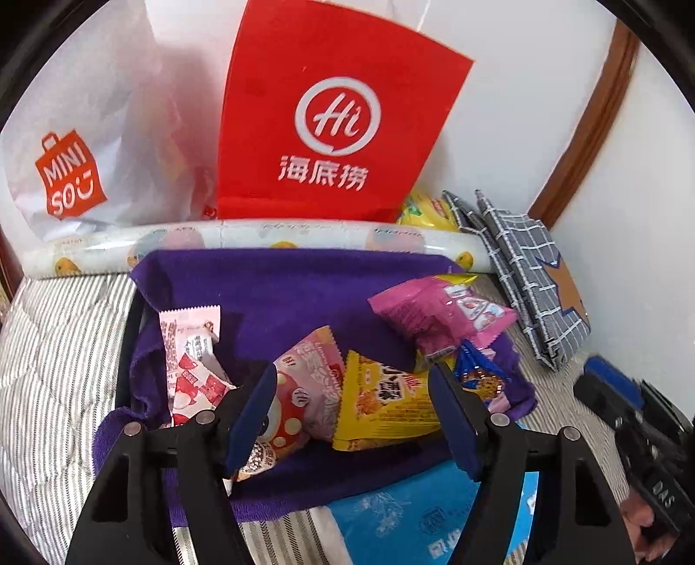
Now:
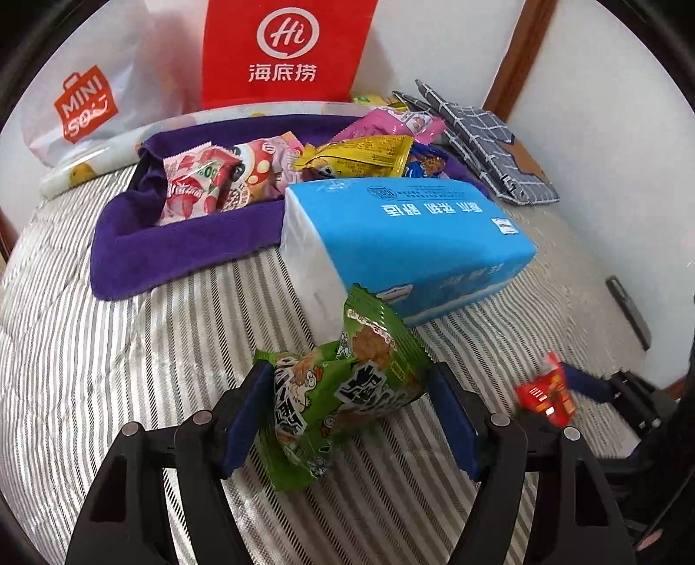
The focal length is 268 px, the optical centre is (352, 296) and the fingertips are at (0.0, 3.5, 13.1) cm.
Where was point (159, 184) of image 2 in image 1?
[155, 359]
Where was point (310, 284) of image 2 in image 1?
out of view
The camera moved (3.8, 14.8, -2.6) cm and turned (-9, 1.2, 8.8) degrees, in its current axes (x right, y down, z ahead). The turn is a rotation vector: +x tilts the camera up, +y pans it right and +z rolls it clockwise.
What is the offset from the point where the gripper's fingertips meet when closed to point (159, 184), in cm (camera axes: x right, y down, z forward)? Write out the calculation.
In image 1: (155, 359)
Lens distortion: too large to triangulate
Estimated depth ≈ 18.0 cm
Right of the camera ≈ -17.6 cm
Down from the camera ≈ -10.2 cm
Offset = (right, down, depth) - fingertips = (-17.6, -10.2, 18.0) - (0.0, 3.5, 13.1) = (-17.6, -13.7, 4.9) cm
Between the fingers? no
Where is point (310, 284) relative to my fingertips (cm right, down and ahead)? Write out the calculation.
In image 1: out of view, so can't triangulate
Estimated depth ≈ 13.3 cm
Right of the camera = (x - centre x) × depth / focal length = (310 - 352) × 13.3 / 268 = -2.1 cm
Down from the camera = (y - centre y) × depth / focal length = (284 - 296) × 13.3 / 268 = -0.6 cm
Offset = (right, down, depth) - fingertips = (-2.1, -0.6, 13.3) - (0.0, 3.5, 13.1) = (-2.1, -4.1, 0.2) cm
Between the fingers? no
